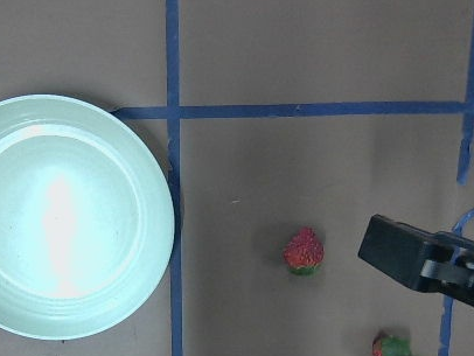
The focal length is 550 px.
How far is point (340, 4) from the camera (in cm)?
41.8
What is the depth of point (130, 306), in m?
0.46
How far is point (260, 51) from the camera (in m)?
0.43
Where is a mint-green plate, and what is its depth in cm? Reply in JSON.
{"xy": [50, 211], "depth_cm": 45.0}
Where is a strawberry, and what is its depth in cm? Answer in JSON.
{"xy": [305, 250], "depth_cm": 44.2}
